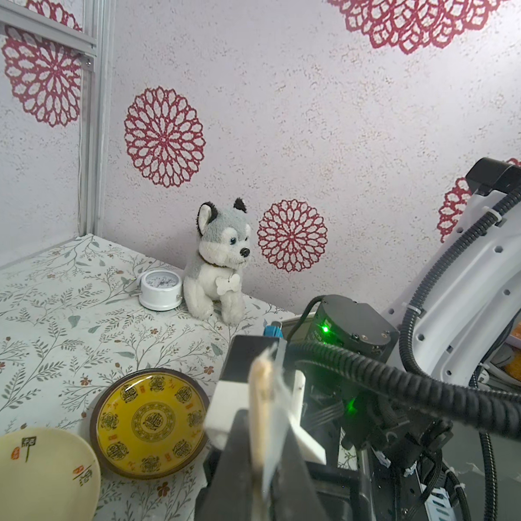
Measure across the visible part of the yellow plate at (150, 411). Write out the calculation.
Physical span ~ 14.2 cm
Edges: (145, 478), (152, 369)
Span in the image = sqrt((152 - 145)**2 + (478 - 369)**2) = 109 px
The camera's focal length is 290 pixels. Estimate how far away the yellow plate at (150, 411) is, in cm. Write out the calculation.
Distance = focal length * physical span / span in the image = 290 * 14.2 / 109 = 37.8 cm
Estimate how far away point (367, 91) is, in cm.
57.6
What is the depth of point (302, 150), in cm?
63.8
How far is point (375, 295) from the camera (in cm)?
71.2
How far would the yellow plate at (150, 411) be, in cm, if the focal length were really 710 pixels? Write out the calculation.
Distance = focal length * physical span / span in the image = 710 * 14.2 / 109 = 92.5 cm
